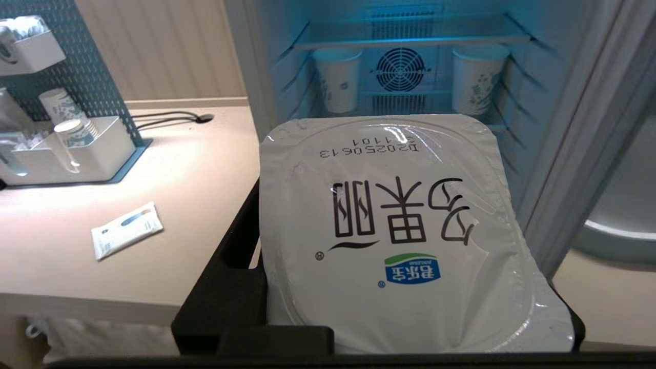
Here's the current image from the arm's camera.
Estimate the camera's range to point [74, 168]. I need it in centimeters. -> 79.0
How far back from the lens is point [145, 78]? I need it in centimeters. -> 105.8
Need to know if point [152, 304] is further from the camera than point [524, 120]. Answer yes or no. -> yes
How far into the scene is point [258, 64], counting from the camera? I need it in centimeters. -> 37.7
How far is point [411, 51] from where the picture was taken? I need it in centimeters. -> 54.3
